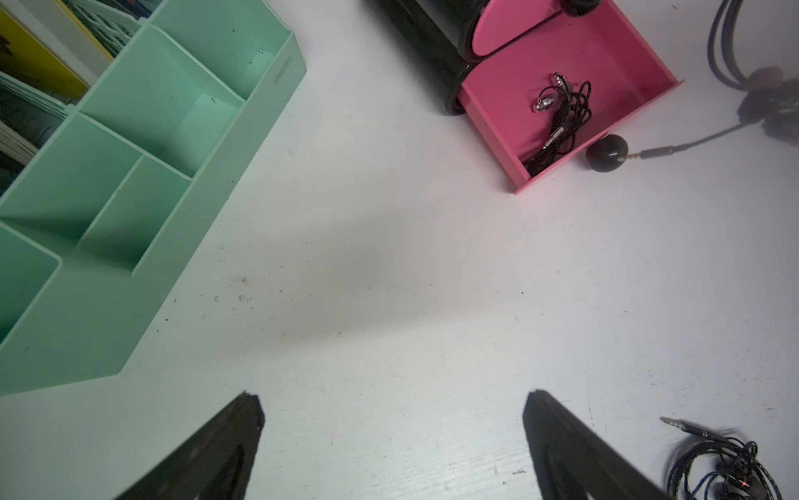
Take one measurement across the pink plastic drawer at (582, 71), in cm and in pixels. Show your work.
Actual span ≈ 17.1 cm
Endpoints: (484, 138), (638, 33)
Span in pixels = √((638 − 484)² + (138 − 33)²) = 186 px
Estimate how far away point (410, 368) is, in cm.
23.2
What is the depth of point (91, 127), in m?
0.193
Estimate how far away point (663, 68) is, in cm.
25.1
